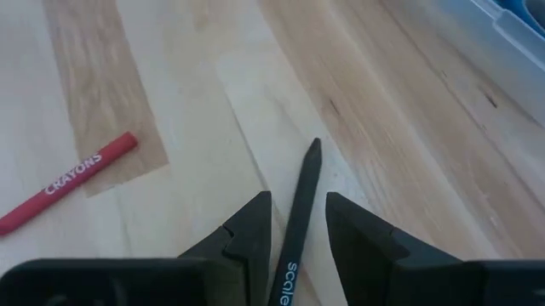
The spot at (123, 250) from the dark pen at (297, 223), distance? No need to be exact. 9 cm
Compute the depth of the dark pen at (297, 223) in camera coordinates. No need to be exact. 13 cm
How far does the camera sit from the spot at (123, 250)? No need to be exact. 14 cm
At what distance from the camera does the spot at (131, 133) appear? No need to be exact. 16 cm
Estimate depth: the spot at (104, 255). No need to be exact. 14 cm
